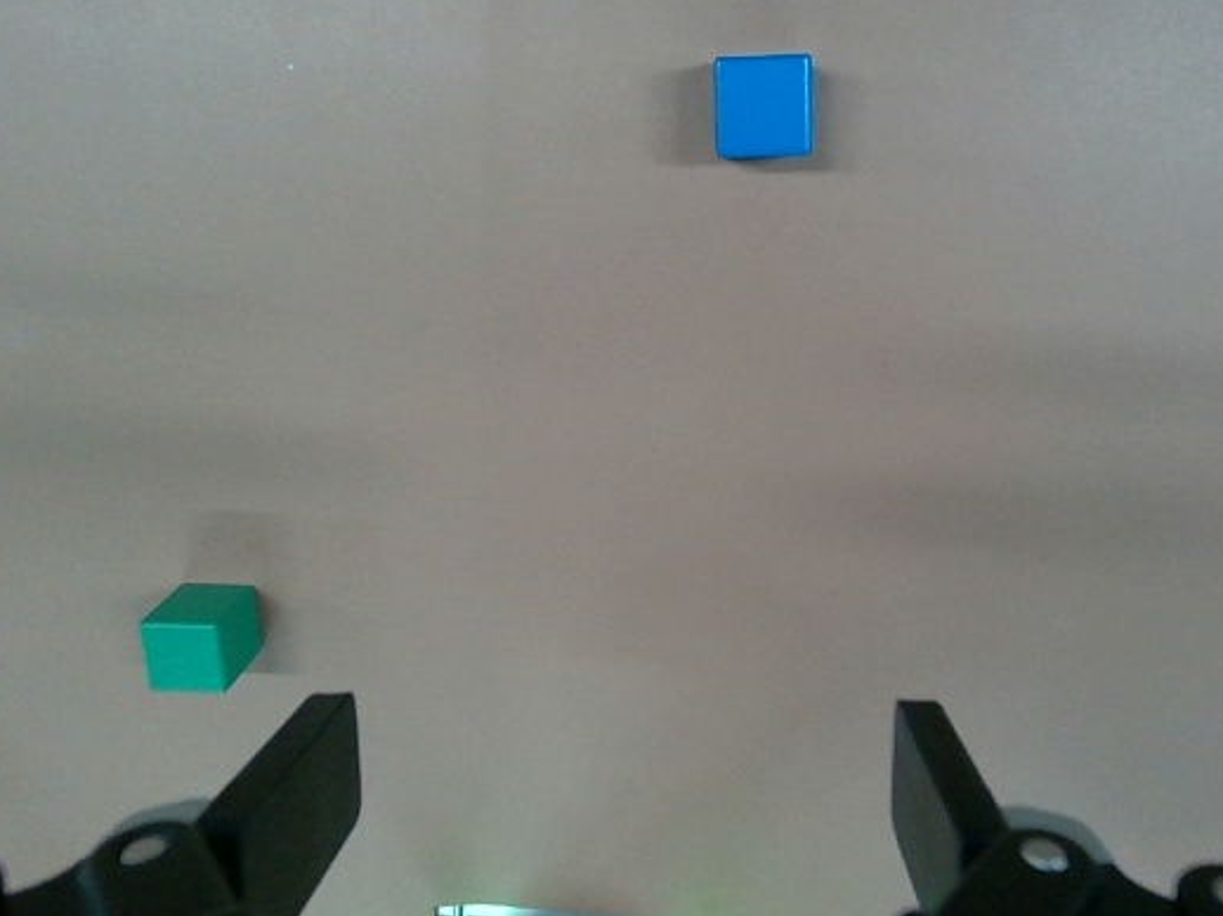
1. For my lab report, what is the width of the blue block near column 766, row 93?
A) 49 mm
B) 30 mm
A
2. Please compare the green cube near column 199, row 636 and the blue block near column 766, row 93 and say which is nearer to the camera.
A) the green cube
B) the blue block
B
